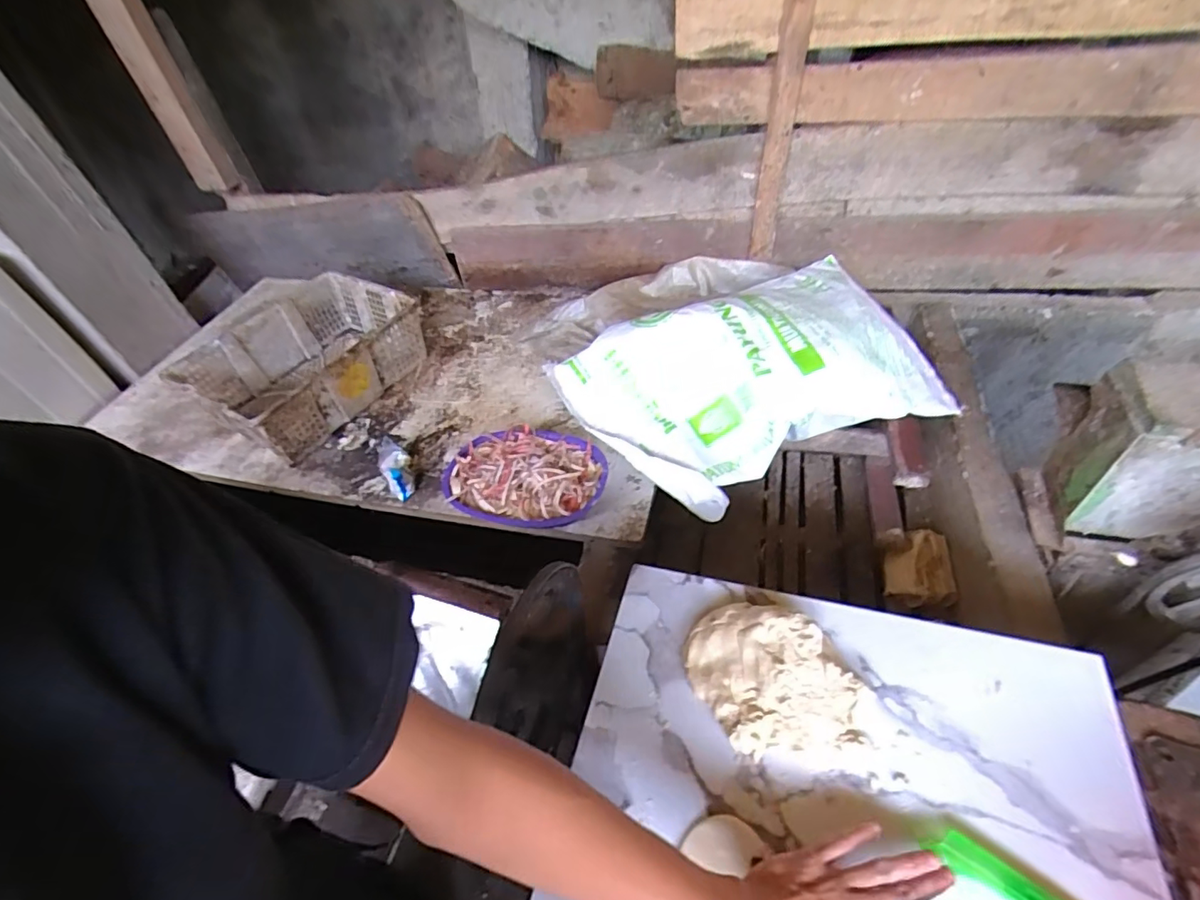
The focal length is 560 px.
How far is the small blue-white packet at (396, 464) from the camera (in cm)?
112.2
